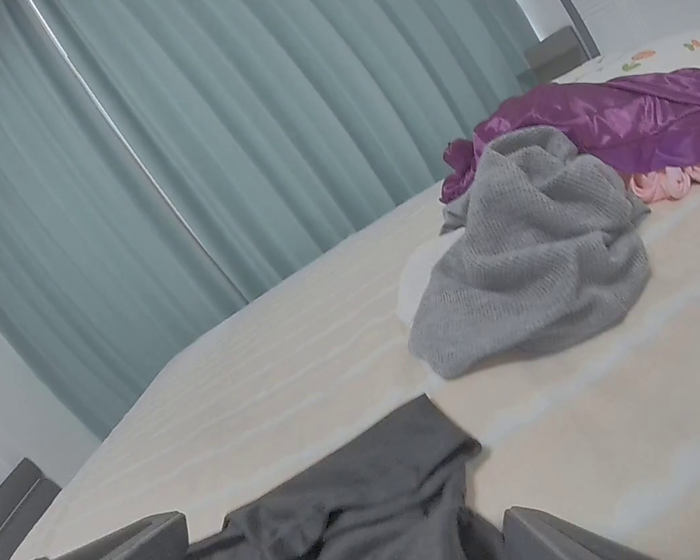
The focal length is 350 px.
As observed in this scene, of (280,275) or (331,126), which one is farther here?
(280,275)

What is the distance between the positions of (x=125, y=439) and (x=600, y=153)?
3.135 ft

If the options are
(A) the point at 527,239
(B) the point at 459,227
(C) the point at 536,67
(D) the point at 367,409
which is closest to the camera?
(A) the point at 527,239

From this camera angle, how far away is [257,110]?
1344 mm

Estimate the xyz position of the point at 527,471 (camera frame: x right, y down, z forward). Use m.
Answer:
(0.085, 0.086, 0.136)

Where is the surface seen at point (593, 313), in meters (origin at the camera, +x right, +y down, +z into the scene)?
(0.139, 0.014, 0.174)

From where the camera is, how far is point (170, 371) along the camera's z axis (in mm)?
1065

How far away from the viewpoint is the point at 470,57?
4.327ft

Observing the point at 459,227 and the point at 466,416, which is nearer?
the point at 466,416

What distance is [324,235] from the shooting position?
58.76 inches

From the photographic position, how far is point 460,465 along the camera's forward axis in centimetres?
14.6

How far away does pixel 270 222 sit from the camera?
1.48 metres

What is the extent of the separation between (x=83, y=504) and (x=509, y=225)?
757 millimetres

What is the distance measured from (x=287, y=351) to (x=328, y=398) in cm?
20.3

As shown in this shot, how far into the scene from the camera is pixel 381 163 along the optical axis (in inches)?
55.19

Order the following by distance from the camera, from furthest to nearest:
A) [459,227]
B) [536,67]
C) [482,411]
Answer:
[536,67], [459,227], [482,411]

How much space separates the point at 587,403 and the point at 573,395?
0.40 inches

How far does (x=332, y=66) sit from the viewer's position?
1.29m

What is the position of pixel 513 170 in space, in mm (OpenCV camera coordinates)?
(107, -75, 219)

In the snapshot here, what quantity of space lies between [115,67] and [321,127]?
38.87 inches

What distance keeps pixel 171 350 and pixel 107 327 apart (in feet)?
1.33

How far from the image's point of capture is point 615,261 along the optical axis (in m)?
0.17

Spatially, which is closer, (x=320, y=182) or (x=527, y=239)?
(x=527, y=239)
